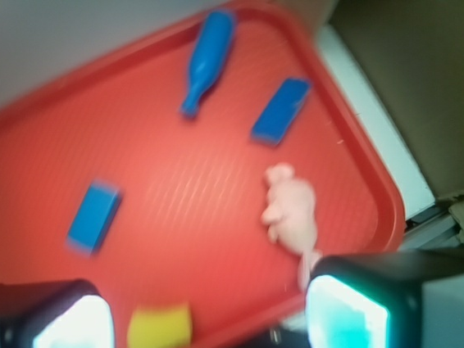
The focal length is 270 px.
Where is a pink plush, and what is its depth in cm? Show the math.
Location: (288, 214)
Opposite edges: (268, 229), (315, 224)
Size in the image = √((315 - 268)² + (229 - 224)²) = 47 px
Physical size ≈ 3.9 cm
Depth = focal length · physical size / size in the image = 270 · 3.9 / 47 = 22.4 cm
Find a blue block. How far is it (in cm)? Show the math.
Location: (270, 128)
Opposite edges: (269, 102), (294, 118)
Size in the image = √((294 - 269)² + (118 - 102)²) = 30 px
Physical size ≈ 2.8 cm
Depth = focal length · physical size / size in the image = 270 · 2.8 / 30 = 25.2 cm
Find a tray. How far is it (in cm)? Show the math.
Location: (186, 241)
Opposite edges: (11, 282), (348, 105)
Size in the image = √((348 - 11)² + (282 - 105)²) = 381 px
Physical size ≈ 37.4 cm
Depth = focal length · physical size / size in the image = 270 · 37.4 / 381 = 26.5 cm
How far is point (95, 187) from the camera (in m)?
0.255
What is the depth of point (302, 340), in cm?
21.9
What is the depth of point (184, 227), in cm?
25.7
